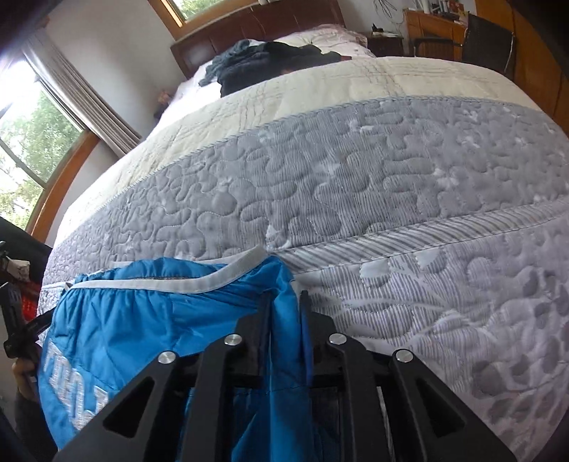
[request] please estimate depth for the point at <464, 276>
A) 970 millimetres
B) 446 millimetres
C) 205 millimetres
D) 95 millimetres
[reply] D
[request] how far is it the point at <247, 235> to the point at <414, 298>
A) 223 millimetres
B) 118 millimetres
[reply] B
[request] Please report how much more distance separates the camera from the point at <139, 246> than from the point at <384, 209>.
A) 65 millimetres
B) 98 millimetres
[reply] A
